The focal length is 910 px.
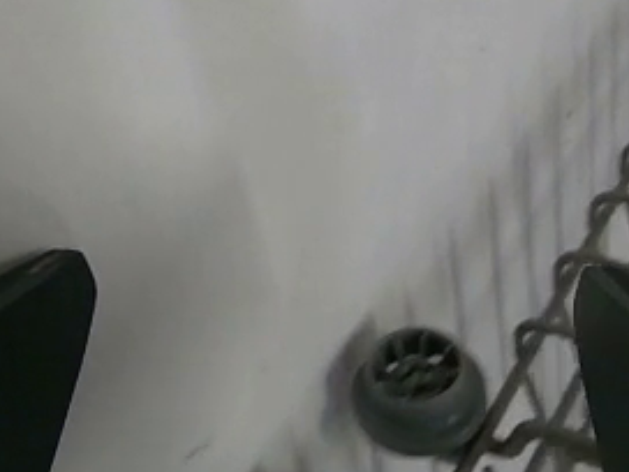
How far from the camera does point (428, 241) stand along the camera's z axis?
27.4 cm

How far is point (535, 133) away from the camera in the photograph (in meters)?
0.330

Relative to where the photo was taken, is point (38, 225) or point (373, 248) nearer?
point (38, 225)

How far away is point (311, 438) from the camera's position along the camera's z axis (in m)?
0.242

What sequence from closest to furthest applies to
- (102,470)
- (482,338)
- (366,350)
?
(102,470) < (366,350) < (482,338)

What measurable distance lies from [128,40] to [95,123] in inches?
0.59

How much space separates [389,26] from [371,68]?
1.2 cm

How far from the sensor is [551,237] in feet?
1.237

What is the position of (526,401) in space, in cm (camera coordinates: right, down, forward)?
(7.9, 6.1, 33.8)

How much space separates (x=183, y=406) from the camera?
19.2 cm

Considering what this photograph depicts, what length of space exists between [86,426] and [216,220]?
0.151 feet

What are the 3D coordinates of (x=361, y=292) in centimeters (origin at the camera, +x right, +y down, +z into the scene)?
(1.3, 1.5, 24.6)

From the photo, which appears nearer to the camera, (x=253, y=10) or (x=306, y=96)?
(x=253, y=10)

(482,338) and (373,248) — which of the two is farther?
(482,338)

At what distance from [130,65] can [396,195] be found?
0.111 meters

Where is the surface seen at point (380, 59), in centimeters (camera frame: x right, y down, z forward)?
(1.6, -4.4, 22.3)

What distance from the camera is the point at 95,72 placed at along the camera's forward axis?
0.482ft

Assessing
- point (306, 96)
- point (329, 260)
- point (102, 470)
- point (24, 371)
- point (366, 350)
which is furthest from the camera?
point (366, 350)

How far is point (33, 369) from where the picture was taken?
0.132m

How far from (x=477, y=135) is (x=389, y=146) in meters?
0.057

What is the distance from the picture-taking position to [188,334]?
0.612 ft

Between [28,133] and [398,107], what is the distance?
0.120 m

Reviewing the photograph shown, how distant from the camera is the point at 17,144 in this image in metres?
0.138
